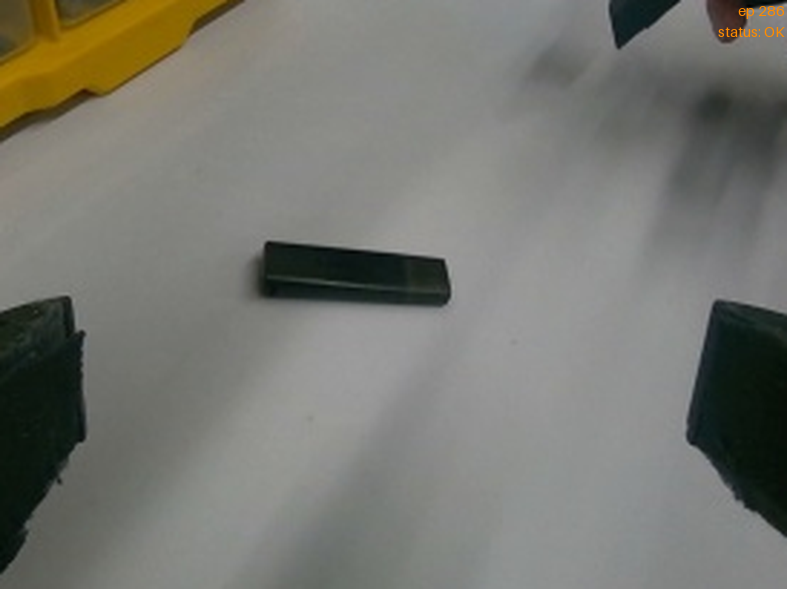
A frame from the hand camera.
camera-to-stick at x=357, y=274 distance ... 8.0 in
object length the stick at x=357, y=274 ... 2.5 in
